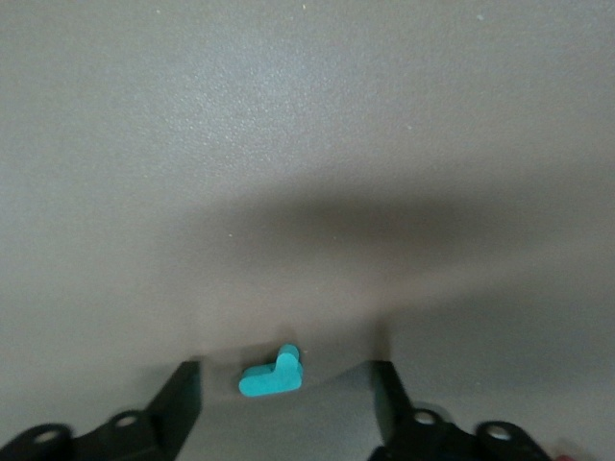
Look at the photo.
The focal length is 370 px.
### What's the camera's distance to point <338, 286>?
[A] 14.7 centimeters [B] 7.1 centimeters
[A] 14.7 centimeters

### Along the viewing direction, how far away is point <578, 129>?
[A] 3.6 centimeters [B] 6.8 centimeters [C] 13.2 centimeters
[C] 13.2 centimeters

### How far away does point <460, 184> sit from the point where this was shot?
[A] 13.7 centimeters [B] 8.5 centimeters
[A] 13.7 centimeters

### I'd like to know the distance between point <200, 228> and point <578, 129>.
[A] 9.1 centimeters [B] 5.8 centimeters [C] 14.3 centimeters
[C] 14.3 centimeters

### Estimate how far from the lens point <85, 313> is.
[A] 4.8 centimeters [B] 15.3 centimeters [C] 8.6 centimeters [D] 2.7 centimeters
[B] 15.3 centimeters

